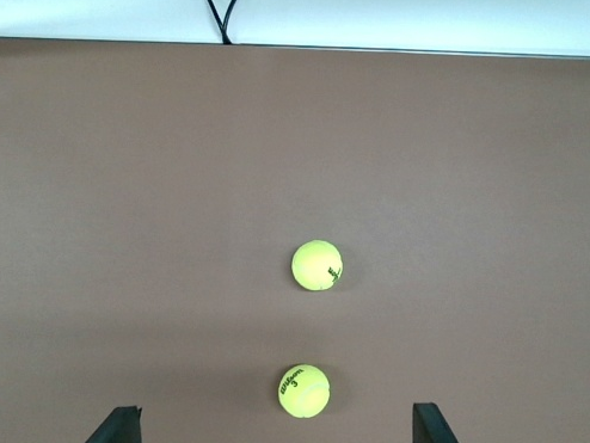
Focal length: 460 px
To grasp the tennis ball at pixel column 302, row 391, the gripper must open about six centimetres.
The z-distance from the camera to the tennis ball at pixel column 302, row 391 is fifty-nine centimetres.
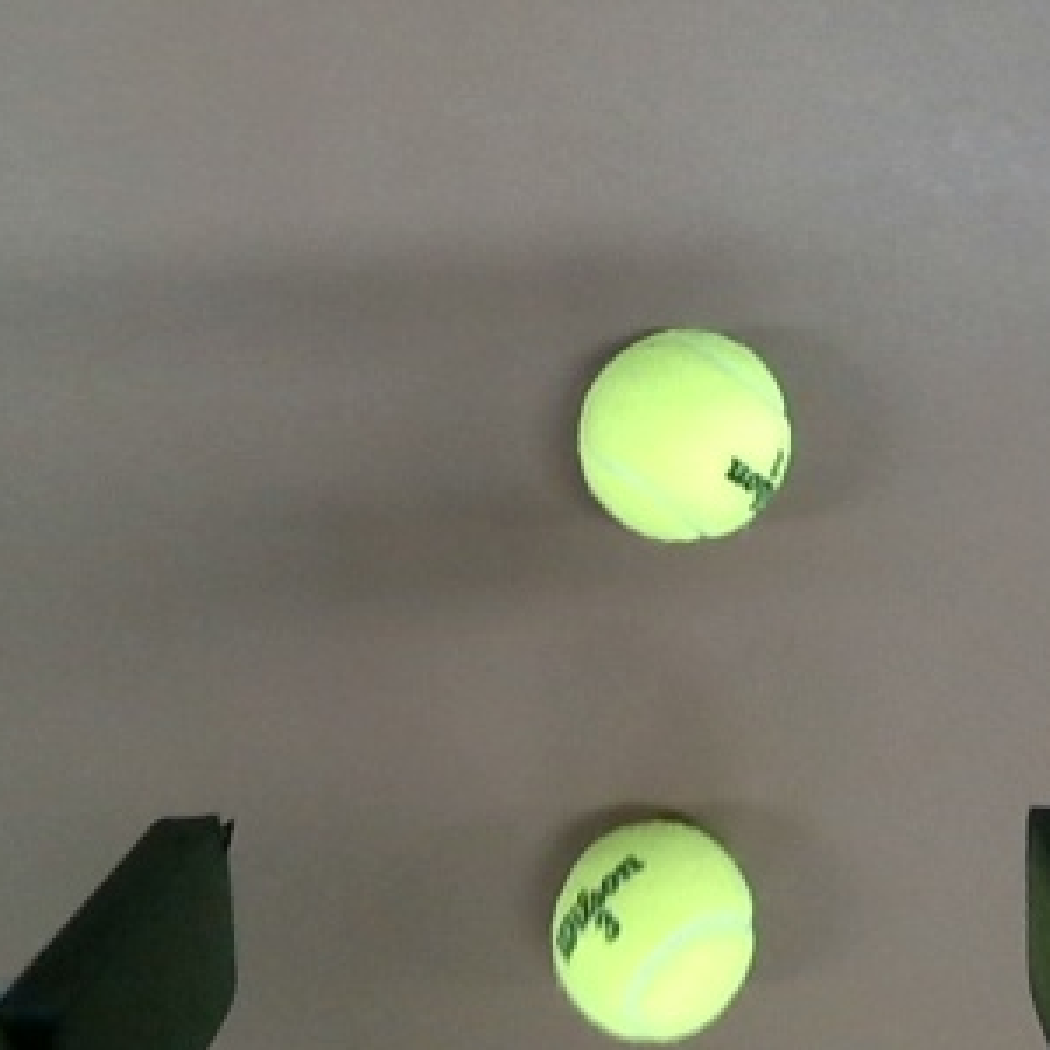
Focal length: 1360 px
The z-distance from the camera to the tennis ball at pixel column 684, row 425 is forty-two centimetres.
